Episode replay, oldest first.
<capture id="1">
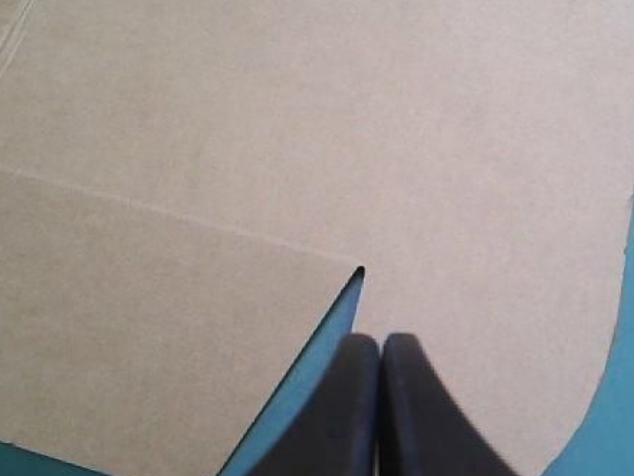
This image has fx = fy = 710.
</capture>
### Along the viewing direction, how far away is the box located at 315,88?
31.0 cm.

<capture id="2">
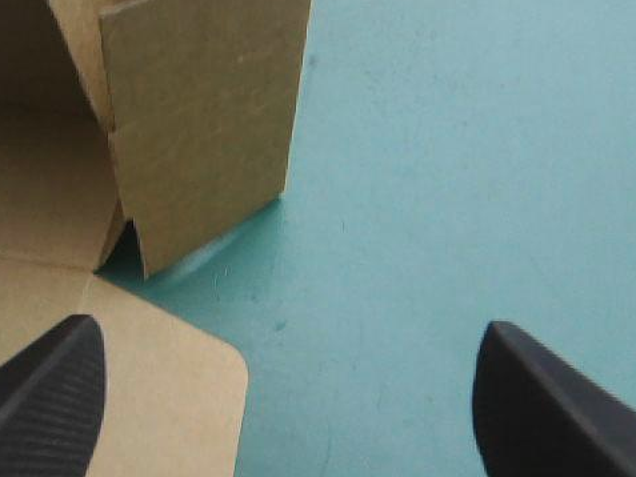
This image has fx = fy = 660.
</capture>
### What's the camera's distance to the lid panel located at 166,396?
35.3 cm.

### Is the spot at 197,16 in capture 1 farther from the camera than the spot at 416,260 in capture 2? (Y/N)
N.

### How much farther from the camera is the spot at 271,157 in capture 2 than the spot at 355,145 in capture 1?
5.2 cm.

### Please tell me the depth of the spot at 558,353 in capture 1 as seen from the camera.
27.2 cm.

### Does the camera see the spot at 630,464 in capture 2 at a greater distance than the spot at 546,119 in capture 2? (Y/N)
N.

